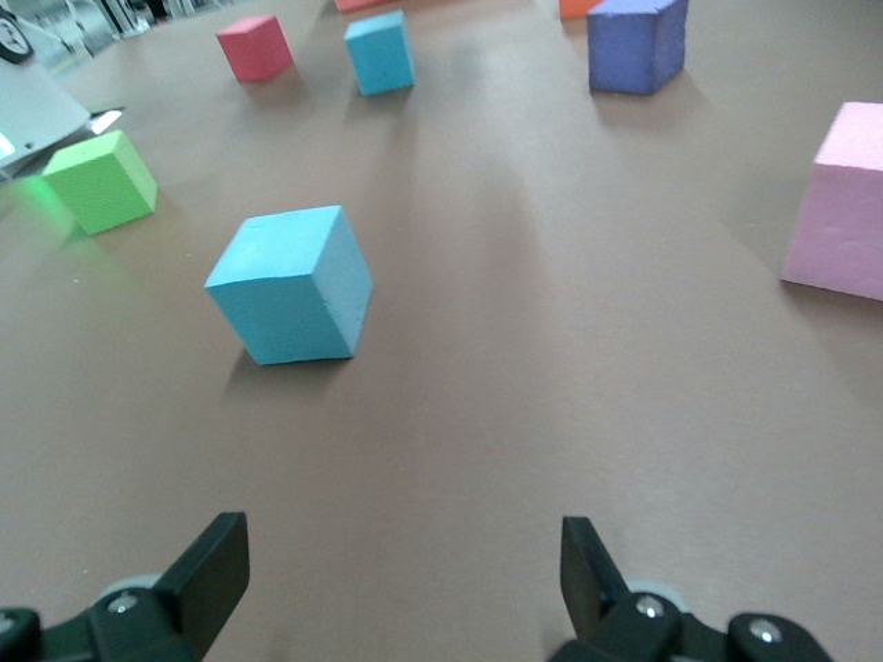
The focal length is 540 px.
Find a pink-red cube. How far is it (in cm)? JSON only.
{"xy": [253, 42], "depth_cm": 68.5}
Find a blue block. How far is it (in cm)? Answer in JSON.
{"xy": [290, 283], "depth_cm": 25.7}
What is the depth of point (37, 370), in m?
0.35
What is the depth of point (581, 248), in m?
0.32
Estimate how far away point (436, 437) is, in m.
0.24
